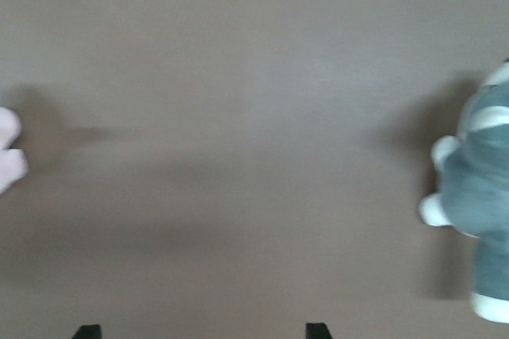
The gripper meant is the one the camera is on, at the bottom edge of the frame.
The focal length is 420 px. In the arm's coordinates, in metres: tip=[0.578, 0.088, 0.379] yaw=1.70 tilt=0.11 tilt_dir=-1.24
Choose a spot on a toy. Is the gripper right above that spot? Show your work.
Toy: pixel (506, 159)
Where the gripper would land: (251, 191)
Gap right in the picture ~ 0.240 m
Gap up in the picture ~ 0.051 m
Picture right, in the arm's axes = (cos(yaw), sin(yaw)) = (cos(1.70), sin(1.70)) = (-0.129, 0.992)
Picture up, in the arm's axes = (-sin(yaw), cos(yaw)) = (-0.992, -0.129)
Move = gap right * picture right + gap up * picture up = 0.240 * (-0.129, 0.992) + 0.051 * (-0.992, -0.129) = (-0.082, 0.232) m
Target = tip + move = (0.578, 0.088) + (-0.082, 0.232) = (0.496, 0.320) m
Length of the move = sqrt((-0.082)**2 + 0.232**2) = 0.246 m
Lined up (within 0.02 m)? 0.246 >= 0.02, so no
